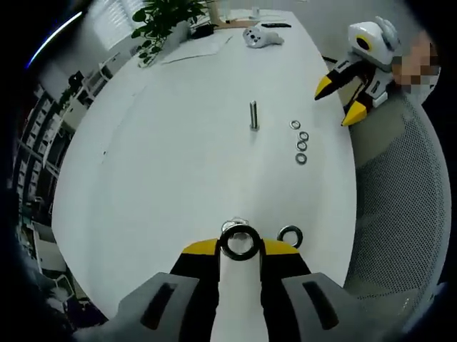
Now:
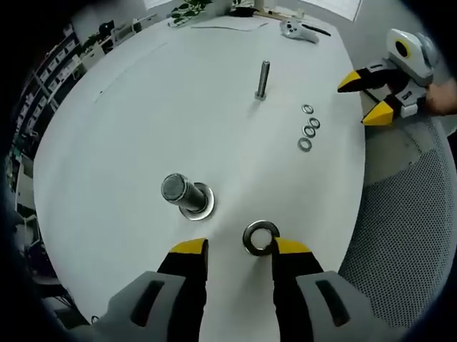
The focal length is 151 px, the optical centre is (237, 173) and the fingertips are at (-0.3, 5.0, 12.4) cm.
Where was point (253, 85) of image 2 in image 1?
[247, 119]
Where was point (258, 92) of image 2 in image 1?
[252, 125]
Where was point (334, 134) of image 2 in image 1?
[322, 139]
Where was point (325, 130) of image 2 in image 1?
[313, 138]
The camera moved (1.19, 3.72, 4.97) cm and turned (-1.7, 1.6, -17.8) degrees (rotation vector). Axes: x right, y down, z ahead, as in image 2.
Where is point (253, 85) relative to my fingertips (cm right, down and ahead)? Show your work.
Match in image 1: (247, 119)
Lens distortion: too large to triangulate
Depth: about 21.1 cm
Right of the camera: about 2.6 cm
Down from the camera: about -14.1 cm
From the fingertips = (right, down, depth) - fingertips = (2.6, -14.1, 21.1) - (-0.3, 5.0, 12.4) = (2.9, -19.1, 8.7) cm
If I closed now, would that point be between the fingertips? no
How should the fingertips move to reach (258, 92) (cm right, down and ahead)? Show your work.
Match in image 1: (252, 125)
Lens distortion: too large to triangulate
Depth: about 19.2 cm
Right of the camera: about 3.1 cm
Down from the camera: about -11.5 cm
From the fingertips = (right, down, depth) - fingertips = (3.1, -11.5, 19.2) - (-0.3, 5.0, 12.4) = (3.4, -16.5, 6.8) cm
If I closed now, would that point be between the fingertips? no
